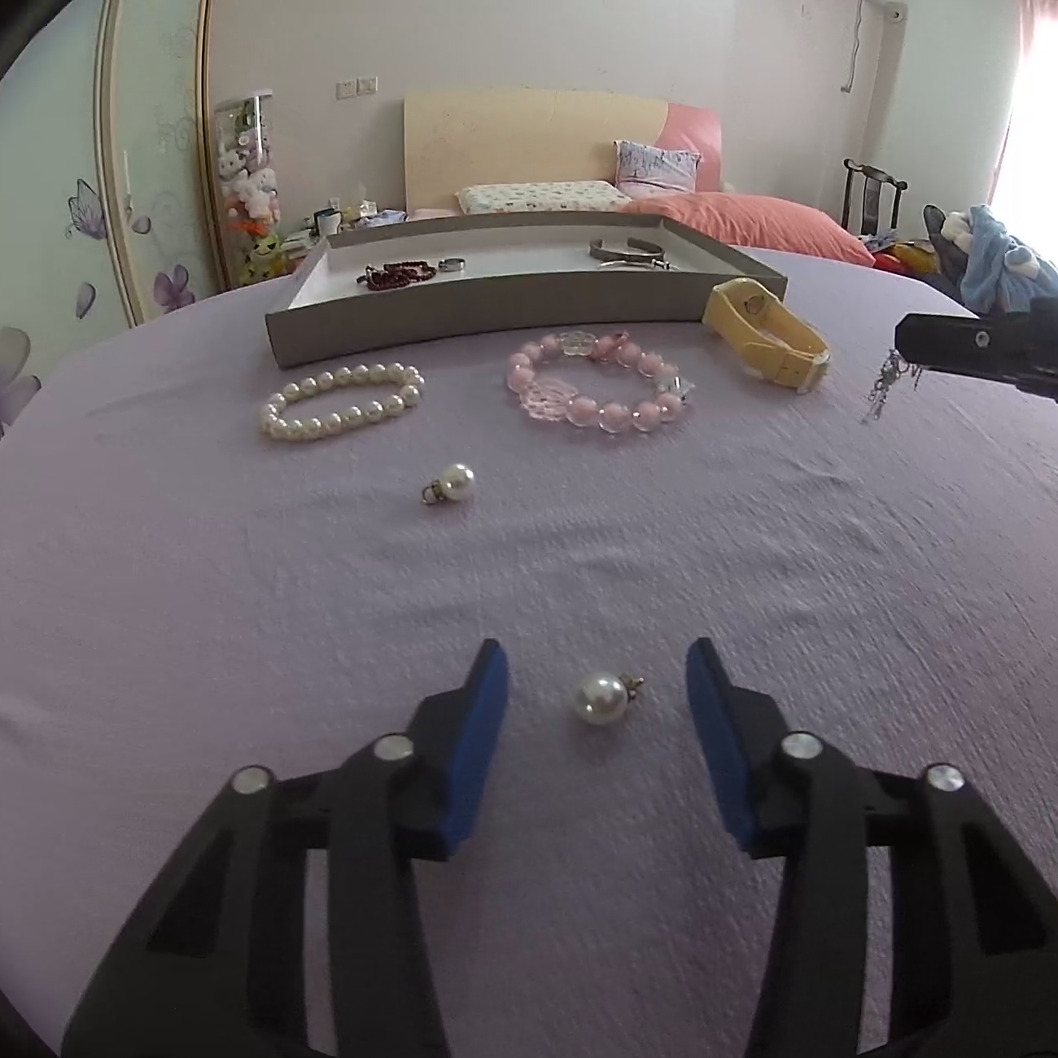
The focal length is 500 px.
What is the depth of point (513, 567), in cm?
15.1
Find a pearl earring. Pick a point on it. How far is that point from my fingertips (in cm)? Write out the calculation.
Where the fingertips would meet: at (597, 661), depth ≈ 13.1 cm
Pearl earring: at (603, 698), depth ≈ 11.6 cm
Ahead = object depth − fingertip depth = 11.6 − 13.1 = -1.5 cm
Right of the fingertips ≈ 0.1 cm
Down from the fingertips ≈ 0.6 cm
Distance = √(ahead² + right² + down²) = √((-1.5)² + 0.1² + 0.6²) = 1.6 cm
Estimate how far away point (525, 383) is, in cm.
21.7
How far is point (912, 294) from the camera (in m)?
0.51
